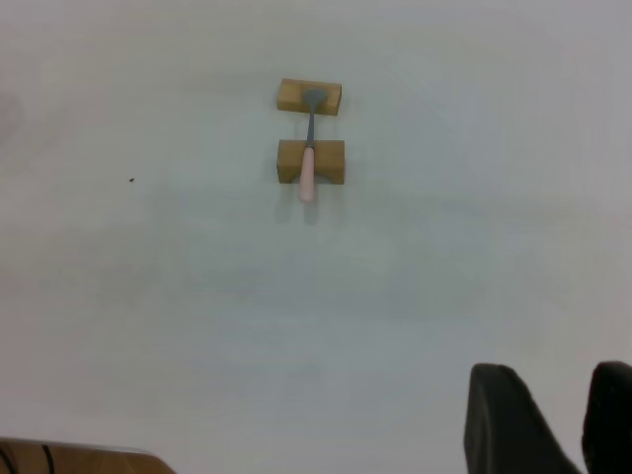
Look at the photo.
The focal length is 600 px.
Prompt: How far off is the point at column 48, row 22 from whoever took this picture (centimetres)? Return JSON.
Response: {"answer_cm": 65}

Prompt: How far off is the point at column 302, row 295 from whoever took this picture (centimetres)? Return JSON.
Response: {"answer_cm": 50}

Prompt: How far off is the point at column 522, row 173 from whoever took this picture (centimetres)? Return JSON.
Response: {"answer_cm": 55}

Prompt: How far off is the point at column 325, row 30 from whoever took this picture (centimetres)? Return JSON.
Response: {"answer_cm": 64}

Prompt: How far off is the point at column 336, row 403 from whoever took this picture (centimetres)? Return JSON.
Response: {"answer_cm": 46}

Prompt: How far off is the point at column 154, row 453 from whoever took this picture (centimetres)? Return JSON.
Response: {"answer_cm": 45}

